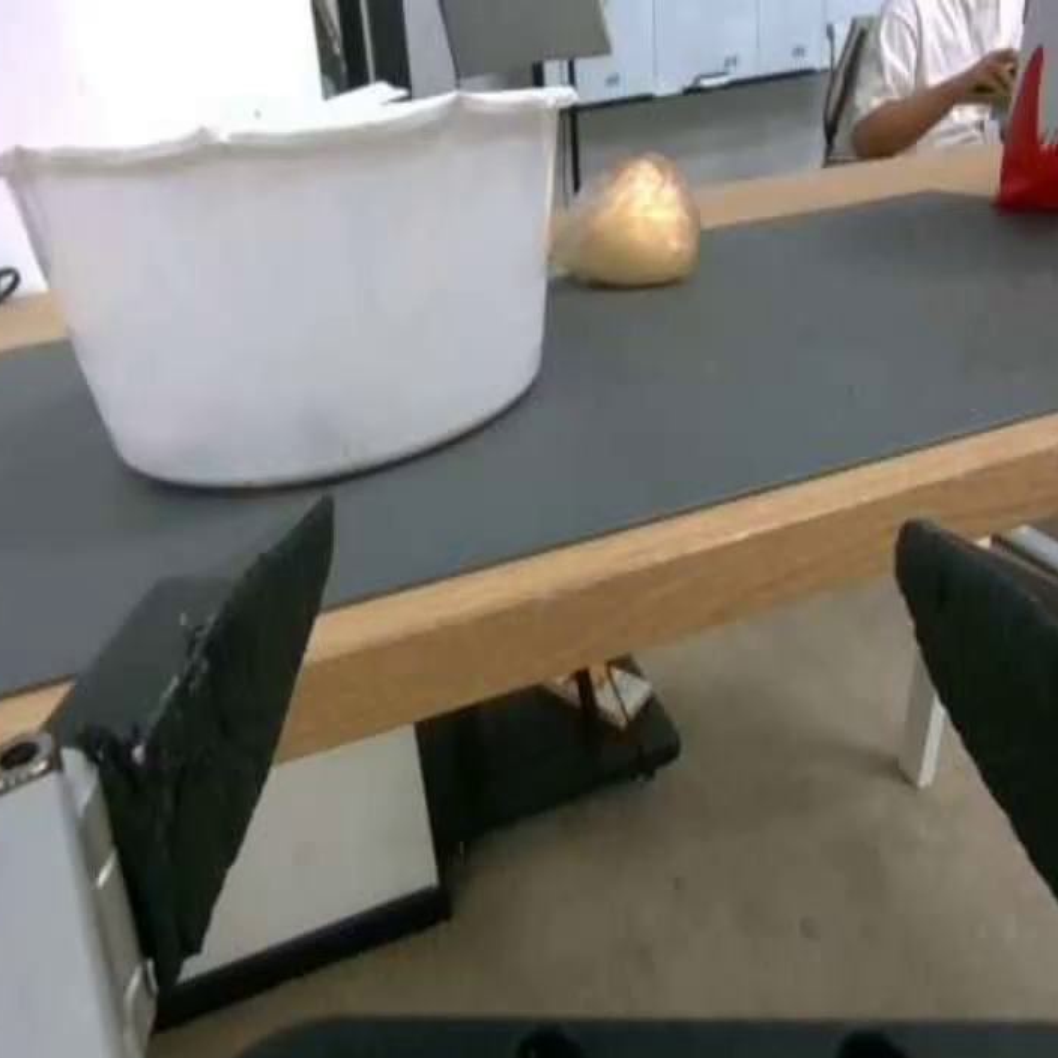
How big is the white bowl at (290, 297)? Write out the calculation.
Actual size ≈ 18.7 cm
Opposite edges: (67, 326), (544, 265)
Apparent size = √((544 - 67)² + (326 - 265)²) = 481 px
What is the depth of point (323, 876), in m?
1.063
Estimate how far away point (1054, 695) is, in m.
0.091
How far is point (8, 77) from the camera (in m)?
0.678
